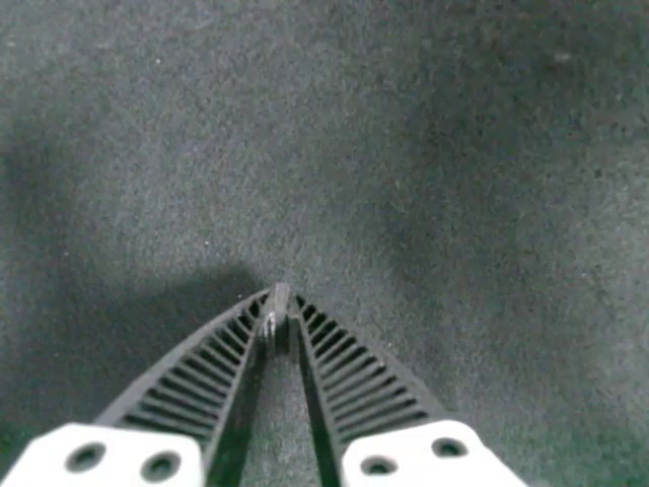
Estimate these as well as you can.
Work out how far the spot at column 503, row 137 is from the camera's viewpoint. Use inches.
5.5
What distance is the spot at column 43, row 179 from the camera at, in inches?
6.0
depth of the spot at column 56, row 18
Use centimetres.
15.8
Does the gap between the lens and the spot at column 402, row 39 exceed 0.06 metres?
Yes
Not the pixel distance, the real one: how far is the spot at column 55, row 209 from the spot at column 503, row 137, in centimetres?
14.3
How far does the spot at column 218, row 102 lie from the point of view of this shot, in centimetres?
14.9
